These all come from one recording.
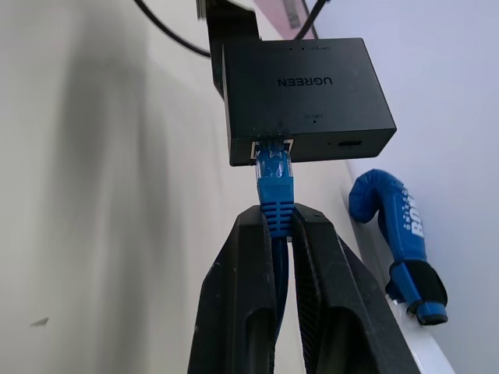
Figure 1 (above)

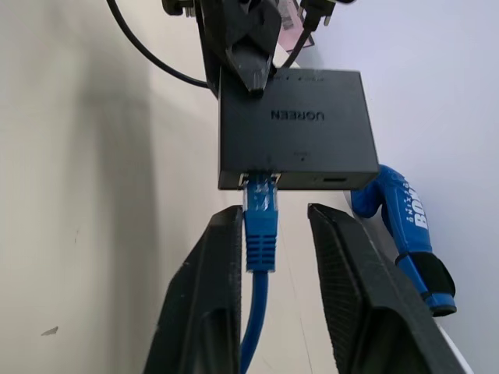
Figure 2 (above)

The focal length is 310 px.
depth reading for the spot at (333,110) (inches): 4.6
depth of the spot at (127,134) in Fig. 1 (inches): 8.9
